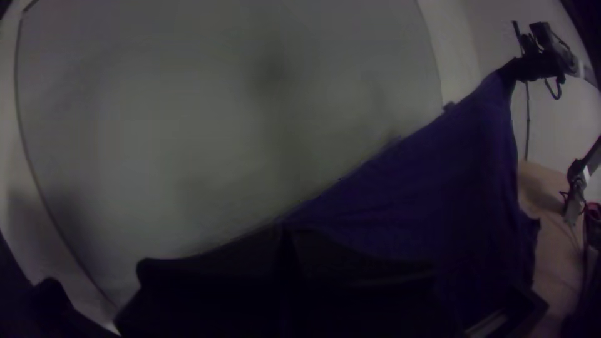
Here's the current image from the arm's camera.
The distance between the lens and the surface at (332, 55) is 651 millimeters.
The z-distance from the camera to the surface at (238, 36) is 536 millimeters.
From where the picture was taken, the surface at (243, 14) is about 521 millimeters away.
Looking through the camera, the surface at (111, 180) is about 491 millimeters away.
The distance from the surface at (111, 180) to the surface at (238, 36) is 571 millimeters.
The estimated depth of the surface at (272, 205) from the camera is 706 millimeters.
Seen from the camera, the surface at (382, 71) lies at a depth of 741 millimeters.
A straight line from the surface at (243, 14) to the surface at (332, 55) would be 330 millimeters long.
